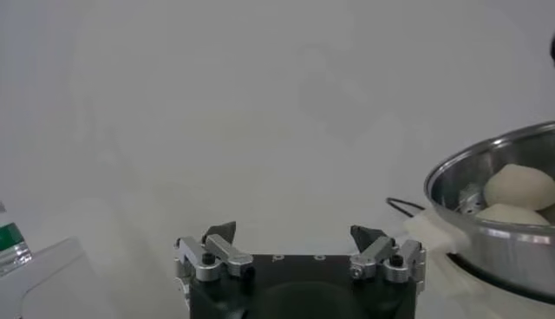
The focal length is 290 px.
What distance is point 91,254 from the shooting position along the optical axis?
75.8 cm

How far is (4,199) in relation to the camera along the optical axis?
0.74 m

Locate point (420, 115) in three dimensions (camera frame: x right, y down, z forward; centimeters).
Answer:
(31.5, -10.7, 63.0)

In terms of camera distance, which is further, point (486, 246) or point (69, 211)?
point (69, 211)

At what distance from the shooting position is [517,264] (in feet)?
0.83

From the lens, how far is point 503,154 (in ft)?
1.39

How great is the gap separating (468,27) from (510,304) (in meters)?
0.56

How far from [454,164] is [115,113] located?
0.71 m

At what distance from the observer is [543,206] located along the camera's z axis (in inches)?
14.02

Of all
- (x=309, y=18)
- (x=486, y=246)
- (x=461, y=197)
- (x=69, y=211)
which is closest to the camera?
(x=486, y=246)

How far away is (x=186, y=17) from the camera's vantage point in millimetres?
628

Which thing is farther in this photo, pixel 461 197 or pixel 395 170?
pixel 395 170

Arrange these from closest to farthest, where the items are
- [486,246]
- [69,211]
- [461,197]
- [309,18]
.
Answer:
[486,246] → [461,197] → [309,18] → [69,211]

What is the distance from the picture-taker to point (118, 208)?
0.73m

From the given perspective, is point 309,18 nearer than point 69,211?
Yes

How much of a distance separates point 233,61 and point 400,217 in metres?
0.53

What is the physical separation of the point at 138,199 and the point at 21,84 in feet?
1.25

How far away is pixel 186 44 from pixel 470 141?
0.67m

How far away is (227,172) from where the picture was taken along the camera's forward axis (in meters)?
0.69

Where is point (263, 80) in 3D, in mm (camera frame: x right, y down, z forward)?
(-32, -189, 643)

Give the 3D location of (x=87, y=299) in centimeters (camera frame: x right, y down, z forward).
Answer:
(-40.3, 28.6, 60.0)

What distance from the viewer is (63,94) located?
67.5 centimetres

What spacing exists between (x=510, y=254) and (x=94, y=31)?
2.722 feet
